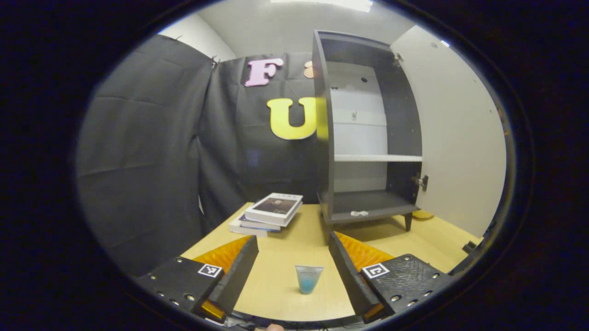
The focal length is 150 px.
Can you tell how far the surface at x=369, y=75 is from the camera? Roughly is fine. 23 centimeters
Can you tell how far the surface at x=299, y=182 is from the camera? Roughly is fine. 32 centimeters
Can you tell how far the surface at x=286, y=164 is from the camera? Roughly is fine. 31 centimeters
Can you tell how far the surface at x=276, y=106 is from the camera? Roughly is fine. 31 centimeters
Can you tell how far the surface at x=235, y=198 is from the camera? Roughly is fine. 32 centimeters
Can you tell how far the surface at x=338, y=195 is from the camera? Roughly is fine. 22 centimeters
